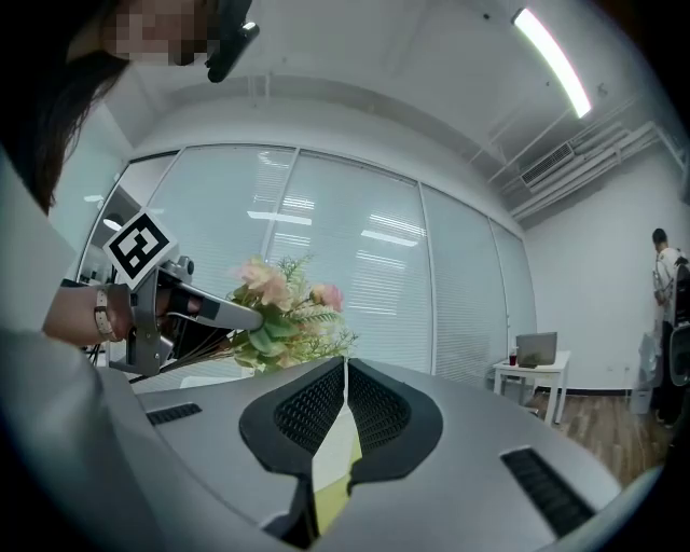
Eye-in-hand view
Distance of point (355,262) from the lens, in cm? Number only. 94.8
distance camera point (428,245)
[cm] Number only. 112.4
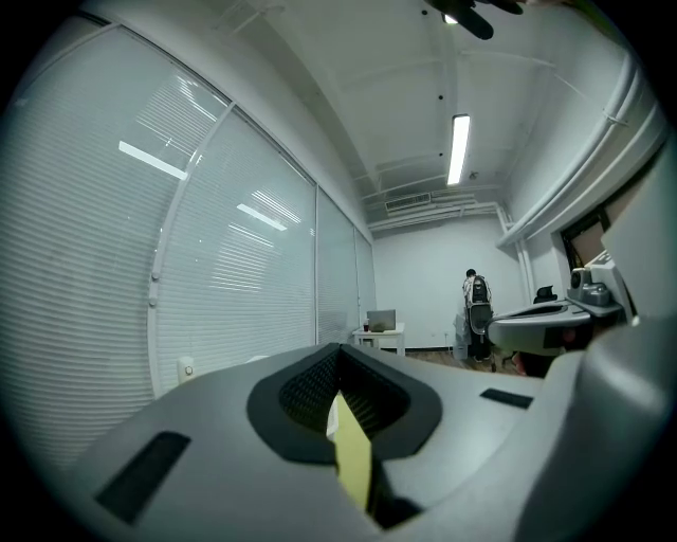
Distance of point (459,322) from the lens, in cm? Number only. 235.9
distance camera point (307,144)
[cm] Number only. 145.5
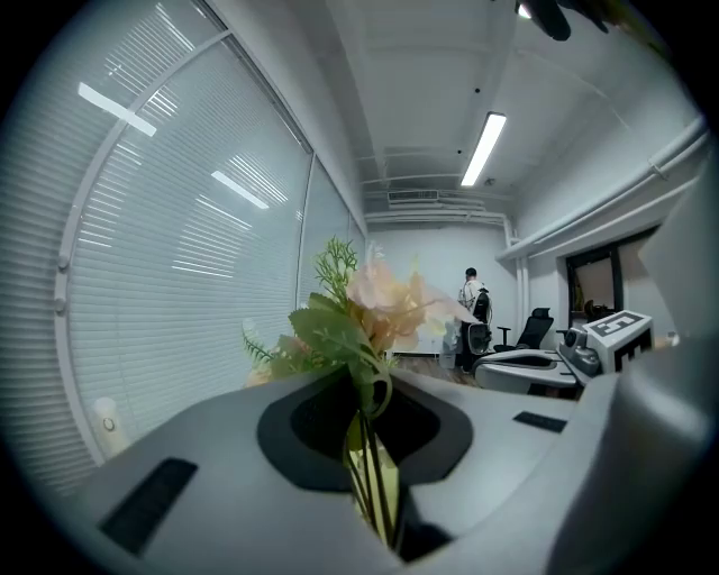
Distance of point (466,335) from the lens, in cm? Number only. 227.6
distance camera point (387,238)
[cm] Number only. 332.5
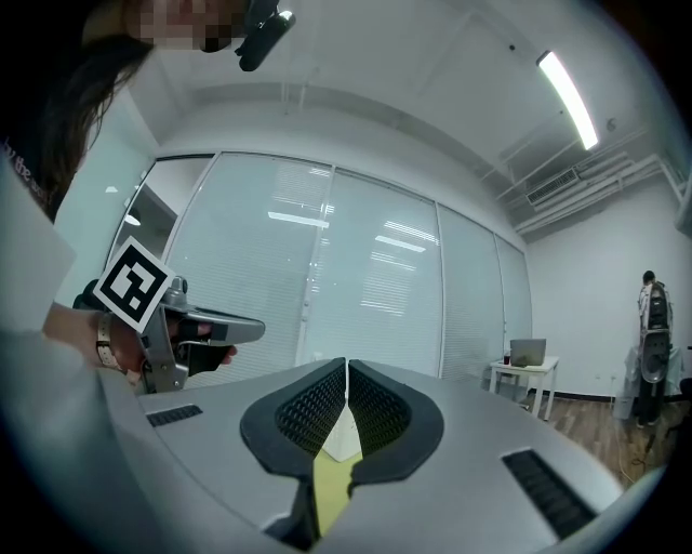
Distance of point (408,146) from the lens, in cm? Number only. 159.6
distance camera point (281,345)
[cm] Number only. 89.4
